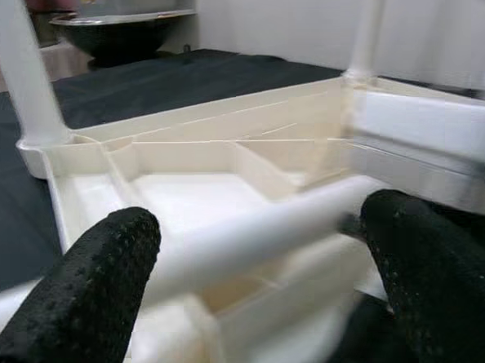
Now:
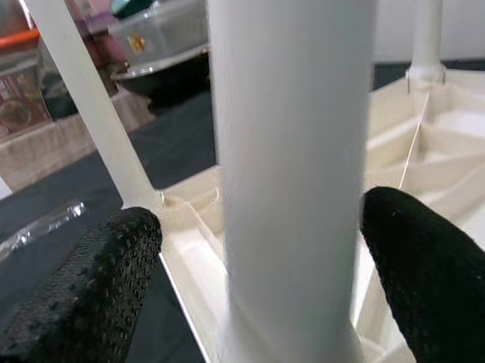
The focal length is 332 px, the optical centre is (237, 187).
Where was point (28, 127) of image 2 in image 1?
out of view
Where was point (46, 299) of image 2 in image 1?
on the gripper
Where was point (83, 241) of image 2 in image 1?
on the gripper
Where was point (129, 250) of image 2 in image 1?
on the gripper
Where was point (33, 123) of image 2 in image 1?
out of view
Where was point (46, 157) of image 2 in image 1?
out of view
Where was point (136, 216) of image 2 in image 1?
on the gripper
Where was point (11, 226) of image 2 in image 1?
out of view
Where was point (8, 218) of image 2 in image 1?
out of view
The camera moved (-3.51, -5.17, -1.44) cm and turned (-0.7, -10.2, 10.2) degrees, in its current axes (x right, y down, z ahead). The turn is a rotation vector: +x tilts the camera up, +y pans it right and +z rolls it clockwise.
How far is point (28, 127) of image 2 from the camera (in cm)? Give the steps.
Same point in image 1: out of view, so can't triangulate
Estimated depth ≈ 101.5 cm
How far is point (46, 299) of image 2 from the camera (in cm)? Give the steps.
Same point in image 1: it moves with the camera, so can't triangulate
Estimated depth ≈ 5.9 cm
